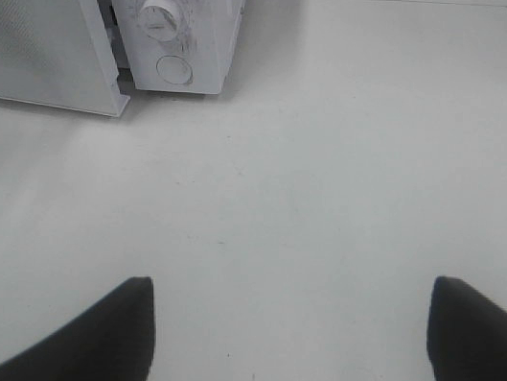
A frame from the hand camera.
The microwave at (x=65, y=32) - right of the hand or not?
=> no
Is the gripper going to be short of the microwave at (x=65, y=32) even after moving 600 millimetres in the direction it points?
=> no
